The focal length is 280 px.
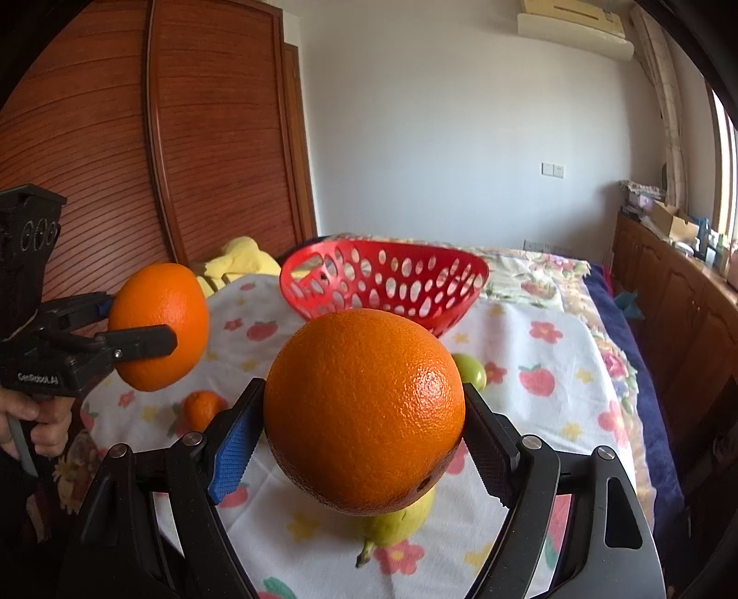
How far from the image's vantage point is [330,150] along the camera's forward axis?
210.0 centimetres

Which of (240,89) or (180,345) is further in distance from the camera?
(240,89)

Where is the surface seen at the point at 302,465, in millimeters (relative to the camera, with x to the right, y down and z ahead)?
(-18, 49, 76)

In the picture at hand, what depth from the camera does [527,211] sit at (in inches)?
67.60

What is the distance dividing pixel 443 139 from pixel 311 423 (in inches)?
83.51

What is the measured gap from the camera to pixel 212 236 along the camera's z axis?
3.076 ft

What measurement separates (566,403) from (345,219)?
2.34 meters

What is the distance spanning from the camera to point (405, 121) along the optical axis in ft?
5.73

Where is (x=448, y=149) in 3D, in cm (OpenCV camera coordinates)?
(61.1, -110.5, 174.5)

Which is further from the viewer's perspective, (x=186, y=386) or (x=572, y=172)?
(x=572, y=172)

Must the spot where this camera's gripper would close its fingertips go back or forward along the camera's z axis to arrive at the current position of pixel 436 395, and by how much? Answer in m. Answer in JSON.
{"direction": "back", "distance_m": 0.046}

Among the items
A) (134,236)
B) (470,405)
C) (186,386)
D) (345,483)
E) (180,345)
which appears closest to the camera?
(345,483)

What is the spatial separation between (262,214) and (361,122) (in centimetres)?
130.4

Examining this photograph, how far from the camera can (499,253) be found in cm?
122.5

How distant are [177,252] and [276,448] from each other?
3.166 ft

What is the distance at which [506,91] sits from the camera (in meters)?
1.33

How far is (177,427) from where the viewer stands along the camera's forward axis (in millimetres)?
246

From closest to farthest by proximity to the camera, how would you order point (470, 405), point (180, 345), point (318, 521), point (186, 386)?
point (470, 405) → point (180, 345) → point (318, 521) → point (186, 386)

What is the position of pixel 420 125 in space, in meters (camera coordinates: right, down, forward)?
(0.418, -1.296, 1.721)

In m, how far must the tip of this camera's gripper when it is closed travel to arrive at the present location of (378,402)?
0.05

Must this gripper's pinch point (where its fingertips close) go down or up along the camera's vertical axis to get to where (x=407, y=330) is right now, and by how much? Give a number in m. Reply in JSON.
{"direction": "up", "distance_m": 0.028}

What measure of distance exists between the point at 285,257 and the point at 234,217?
0.34 metres

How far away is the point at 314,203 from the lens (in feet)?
7.94

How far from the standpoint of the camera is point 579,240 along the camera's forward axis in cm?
161.8

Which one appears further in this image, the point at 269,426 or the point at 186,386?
the point at 186,386

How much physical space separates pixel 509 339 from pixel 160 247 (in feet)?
3.30

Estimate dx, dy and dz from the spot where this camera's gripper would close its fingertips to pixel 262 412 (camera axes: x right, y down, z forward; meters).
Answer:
(-0.040, 0.006, -0.027)
